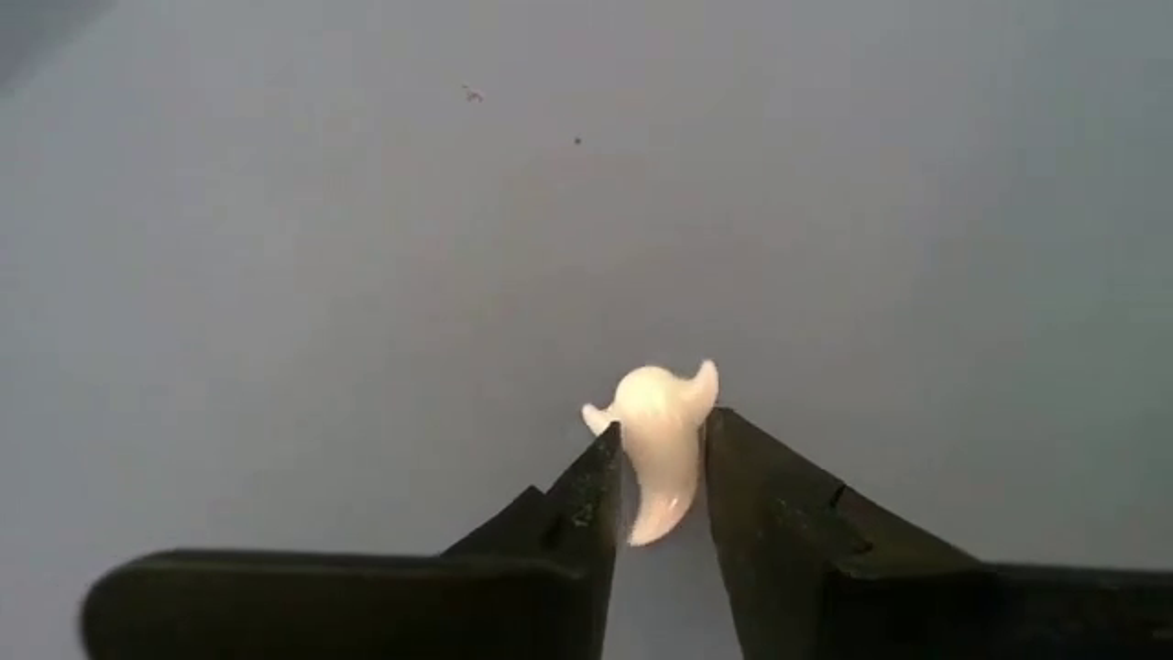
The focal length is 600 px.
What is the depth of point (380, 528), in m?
0.12
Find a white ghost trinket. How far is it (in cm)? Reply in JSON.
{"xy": [662, 406], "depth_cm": 12.0}
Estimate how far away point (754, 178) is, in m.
0.13
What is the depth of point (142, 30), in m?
0.14
